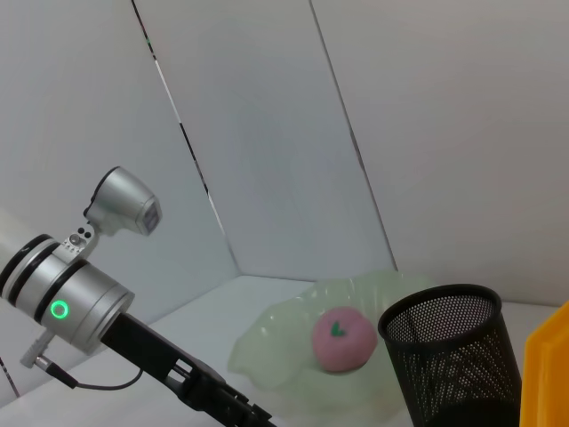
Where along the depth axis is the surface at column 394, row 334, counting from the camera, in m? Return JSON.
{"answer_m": 0.388}
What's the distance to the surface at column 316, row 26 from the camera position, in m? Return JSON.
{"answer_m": 0.621}
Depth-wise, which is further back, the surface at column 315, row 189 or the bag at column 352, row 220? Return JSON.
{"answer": null}
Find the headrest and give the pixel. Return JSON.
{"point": null}
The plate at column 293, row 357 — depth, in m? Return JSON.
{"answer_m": 0.568}
